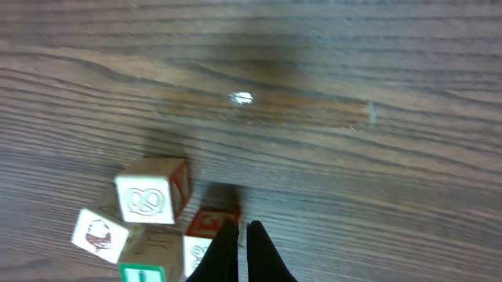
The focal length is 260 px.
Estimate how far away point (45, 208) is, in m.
0.187
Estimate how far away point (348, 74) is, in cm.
13.7
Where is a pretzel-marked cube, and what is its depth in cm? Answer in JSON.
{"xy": [154, 189], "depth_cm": 13.7}
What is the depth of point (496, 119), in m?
0.134
